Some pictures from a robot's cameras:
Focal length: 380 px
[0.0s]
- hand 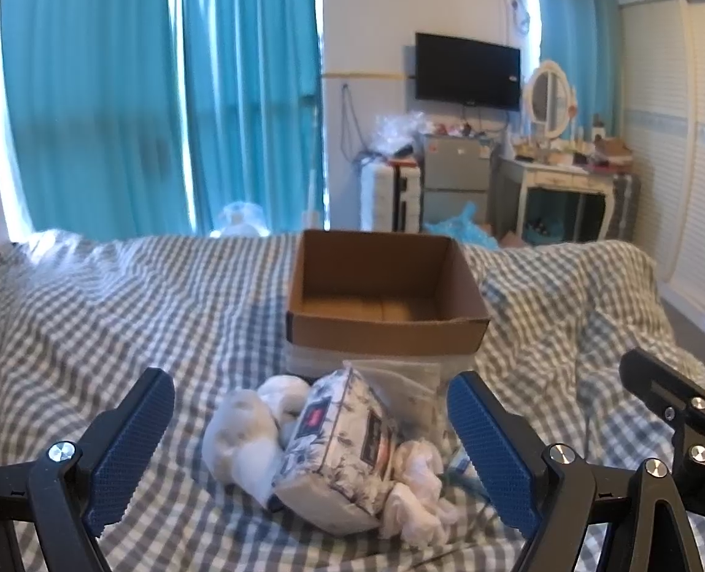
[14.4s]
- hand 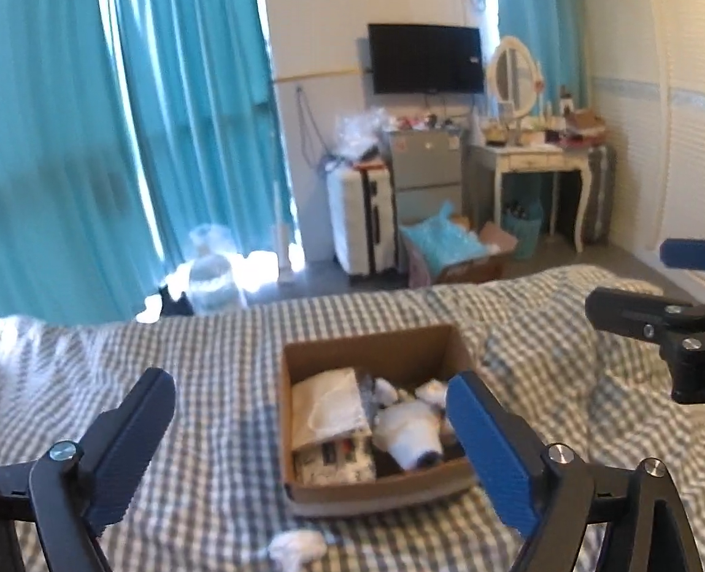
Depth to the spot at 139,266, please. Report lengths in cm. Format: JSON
{"result_cm": 188.0}
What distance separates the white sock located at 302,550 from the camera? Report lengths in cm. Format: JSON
{"result_cm": 29.4}
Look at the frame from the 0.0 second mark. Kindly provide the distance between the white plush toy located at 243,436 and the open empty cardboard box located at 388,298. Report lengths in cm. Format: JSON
{"result_cm": 33.1}
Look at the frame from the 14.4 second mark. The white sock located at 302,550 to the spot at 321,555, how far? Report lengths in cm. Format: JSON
{"result_cm": 2.9}
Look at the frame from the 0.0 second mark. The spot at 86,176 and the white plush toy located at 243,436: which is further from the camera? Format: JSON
{"result": "spot at 86,176"}
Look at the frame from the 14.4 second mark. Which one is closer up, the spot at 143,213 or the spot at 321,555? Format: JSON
{"result": "spot at 321,555"}
